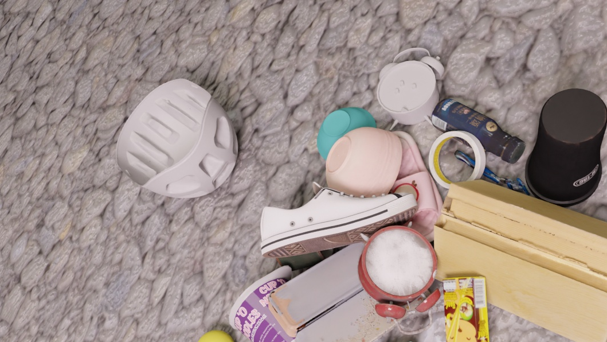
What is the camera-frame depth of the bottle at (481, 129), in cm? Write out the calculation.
Opposite edges: (434, 108), (523, 153)
Actual size across the view ~ 16.1 cm
Apparent size = sqrt((523 - 434)**2 + (153 - 108)**2) = 100 px
Focal length ~ 530 px
Distance = focal length * actual size / apparent size = 530 * 16.1 / 100 = 85.3 cm
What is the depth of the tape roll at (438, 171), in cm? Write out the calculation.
Opposite edges: (449, 131), (449, 189)
Actual size across the view ~ 9.3 cm
Apparent size = 189 - 131 = 58 px
Distance = focal length * actual size / apparent size = 530 * 9.3 / 58 = 85.0 cm
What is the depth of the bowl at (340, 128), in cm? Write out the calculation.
Opposite edges: (317, 149), (371, 114)
Actual size across the view ~ 11.9 cm
Apparent size = sqrt((371 - 317)**2 + (149 - 114)**2) = 64 px
Distance = focal length * actual size / apparent size = 530 * 11.9 / 64 = 98.5 cm
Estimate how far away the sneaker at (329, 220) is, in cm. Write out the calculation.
Opposite edges: (260, 232), (415, 197)
Actual size across the view ~ 24.4 cm
Apparent size = sqrt((415 - 260)**2 + (232 - 197)**2) = 159 px
Distance = focal length * actual size / apparent size = 530 * 24.4 / 159 = 81.3 cm
